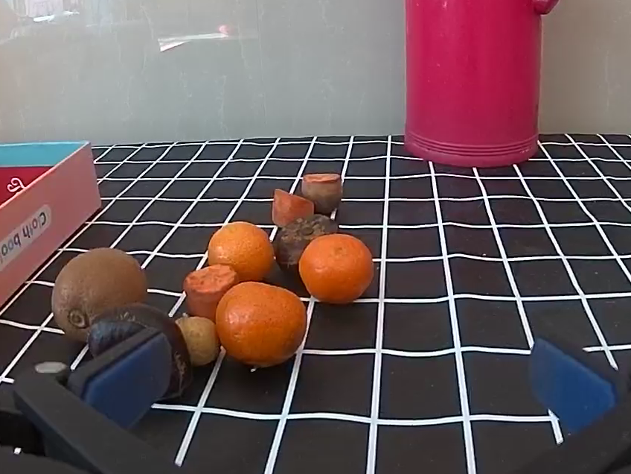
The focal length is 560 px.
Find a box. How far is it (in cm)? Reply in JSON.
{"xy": [15, 221], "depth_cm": 30.9}
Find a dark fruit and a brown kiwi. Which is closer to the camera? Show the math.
Dark fruit: pixel (292, 238), depth ≈ 32.8 cm
Brown kiwi: pixel (103, 279), depth ≈ 25.7 cm
Compare the depths: 25.7 < 32.8
Closer: brown kiwi
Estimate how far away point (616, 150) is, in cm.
51.8
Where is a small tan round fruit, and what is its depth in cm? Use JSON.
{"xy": [198, 329], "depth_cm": 25.0}
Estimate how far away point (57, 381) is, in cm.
8.1
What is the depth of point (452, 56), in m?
0.466
